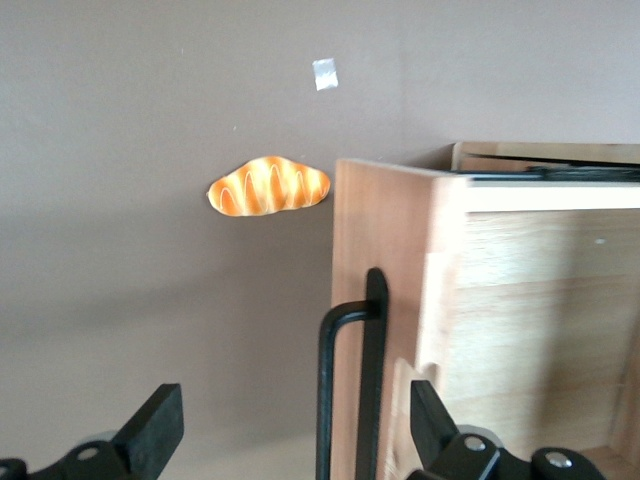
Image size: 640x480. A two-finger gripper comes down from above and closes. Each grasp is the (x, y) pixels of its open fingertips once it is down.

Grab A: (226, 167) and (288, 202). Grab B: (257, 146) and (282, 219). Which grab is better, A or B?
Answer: B

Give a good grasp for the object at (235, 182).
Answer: [[263, 147], [275, 219]]

